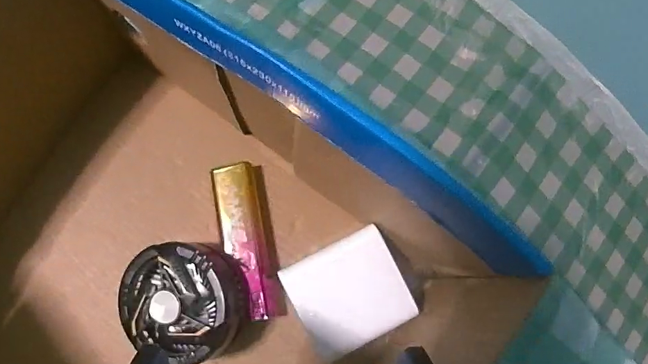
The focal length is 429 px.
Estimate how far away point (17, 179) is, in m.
0.215
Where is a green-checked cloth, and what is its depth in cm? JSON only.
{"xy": [438, 62], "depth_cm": 56.3}
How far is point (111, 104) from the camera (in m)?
0.228
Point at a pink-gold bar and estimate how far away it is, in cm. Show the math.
Position in the image: (245, 241)
Edges: (233, 164), (263, 320)
Span in pixels = √((263 − 233)² + (320 − 164)²) = 159 px
True span ≈ 7.8 cm
Depth = focal length × true span / span in pixels = 429 × 7.8 / 159 = 21.0 cm
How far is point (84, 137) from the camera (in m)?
0.227
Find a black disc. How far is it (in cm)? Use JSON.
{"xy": [177, 304], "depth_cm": 18.1}
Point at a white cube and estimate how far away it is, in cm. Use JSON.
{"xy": [349, 290], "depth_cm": 18.7}
